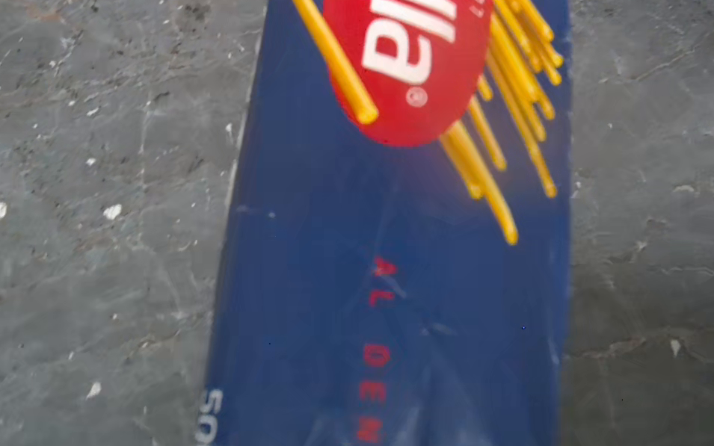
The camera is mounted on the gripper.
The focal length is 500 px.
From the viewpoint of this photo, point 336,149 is 3.3 in away.
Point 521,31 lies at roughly 3.9 in from the camera.
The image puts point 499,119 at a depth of 3.5 in.
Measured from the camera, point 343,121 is 3.4 in away.
